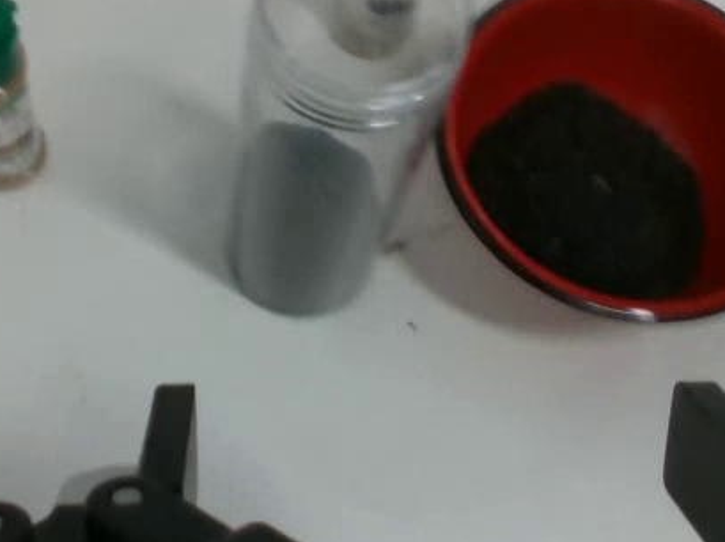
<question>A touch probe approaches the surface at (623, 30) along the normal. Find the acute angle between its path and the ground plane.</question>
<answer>about 18 degrees</answer>
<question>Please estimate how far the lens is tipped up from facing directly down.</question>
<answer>about 24 degrees</answer>
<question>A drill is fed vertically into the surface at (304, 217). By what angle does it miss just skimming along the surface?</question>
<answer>about 0 degrees</answer>
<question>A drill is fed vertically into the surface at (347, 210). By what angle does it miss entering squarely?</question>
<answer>about 89 degrees</answer>
